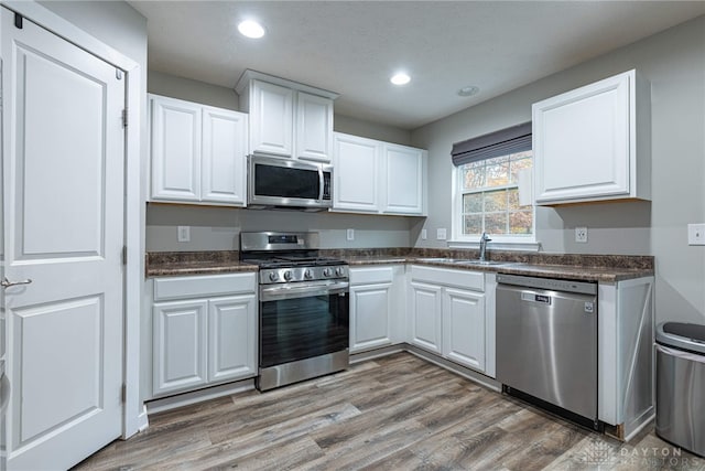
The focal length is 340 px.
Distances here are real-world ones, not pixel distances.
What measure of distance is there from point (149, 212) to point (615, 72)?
11.6ft

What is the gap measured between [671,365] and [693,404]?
18 cm

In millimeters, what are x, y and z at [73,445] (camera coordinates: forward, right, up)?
(1628, -1334, -1000)

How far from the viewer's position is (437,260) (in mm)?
3090

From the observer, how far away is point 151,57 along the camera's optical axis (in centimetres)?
247

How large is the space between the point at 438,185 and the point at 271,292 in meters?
2.22

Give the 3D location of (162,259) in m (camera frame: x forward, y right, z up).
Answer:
(2.65, -1.48, -0.19)

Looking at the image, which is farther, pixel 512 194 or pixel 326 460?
pixel 512 194

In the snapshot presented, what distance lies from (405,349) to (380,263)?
95 cm

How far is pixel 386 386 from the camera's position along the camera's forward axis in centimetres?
256

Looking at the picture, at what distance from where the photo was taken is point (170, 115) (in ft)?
8.00

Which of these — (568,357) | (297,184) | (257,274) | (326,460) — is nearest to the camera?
(326,460)

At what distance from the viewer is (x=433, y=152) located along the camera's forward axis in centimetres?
382

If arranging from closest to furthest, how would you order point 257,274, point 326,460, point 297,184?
point 326,460 → point 257,274 → point 297,184

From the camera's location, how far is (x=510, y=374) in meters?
2.32

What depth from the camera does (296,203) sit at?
2.89 m

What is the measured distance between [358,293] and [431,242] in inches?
49.8

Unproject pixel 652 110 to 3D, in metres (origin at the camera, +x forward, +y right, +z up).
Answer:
(2.17, 1.91, 0.79)

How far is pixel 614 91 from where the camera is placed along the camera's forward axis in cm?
210

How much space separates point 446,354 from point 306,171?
1942mm

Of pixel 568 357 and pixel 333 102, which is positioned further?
pixel 333 102

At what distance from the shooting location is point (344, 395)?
241cm
